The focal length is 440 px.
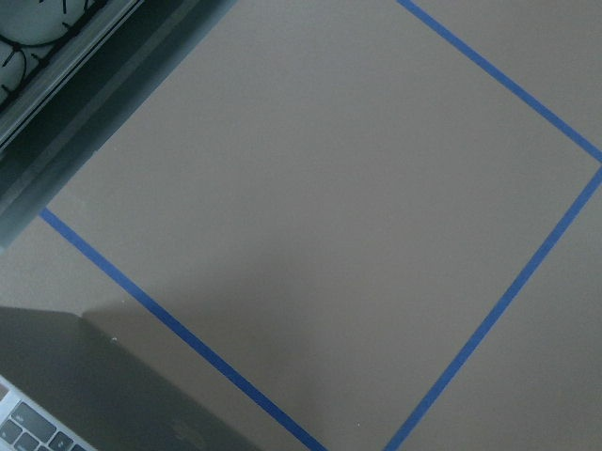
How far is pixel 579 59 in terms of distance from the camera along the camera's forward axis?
0.45m

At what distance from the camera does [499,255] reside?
1.407 feet

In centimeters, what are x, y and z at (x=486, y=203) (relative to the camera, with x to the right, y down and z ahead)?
(18.5, -2.4, 43.4)

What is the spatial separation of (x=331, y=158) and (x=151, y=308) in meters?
0.23

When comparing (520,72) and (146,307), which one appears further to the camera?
(520,72)

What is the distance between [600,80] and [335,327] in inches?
14.76

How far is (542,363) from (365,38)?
367 millimetres

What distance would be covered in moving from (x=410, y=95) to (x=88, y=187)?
1.094 feet

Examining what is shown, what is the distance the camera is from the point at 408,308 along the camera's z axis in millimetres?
421

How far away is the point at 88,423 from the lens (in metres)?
0.22

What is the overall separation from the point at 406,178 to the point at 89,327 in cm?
33.7

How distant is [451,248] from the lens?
42.9 cm

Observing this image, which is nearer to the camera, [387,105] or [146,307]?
[146,307]

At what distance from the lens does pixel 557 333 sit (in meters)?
0.42

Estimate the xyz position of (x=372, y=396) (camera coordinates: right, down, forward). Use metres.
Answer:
(0.067, 0.160, 0.411)

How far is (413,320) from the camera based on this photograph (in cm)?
42.0

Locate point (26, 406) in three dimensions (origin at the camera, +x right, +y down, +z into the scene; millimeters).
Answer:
(-246, 161, 389)

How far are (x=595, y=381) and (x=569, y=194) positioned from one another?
0.602 ft

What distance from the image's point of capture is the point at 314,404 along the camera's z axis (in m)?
0.41

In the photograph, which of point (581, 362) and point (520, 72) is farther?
point (520, 72)

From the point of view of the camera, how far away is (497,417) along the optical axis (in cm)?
41.2
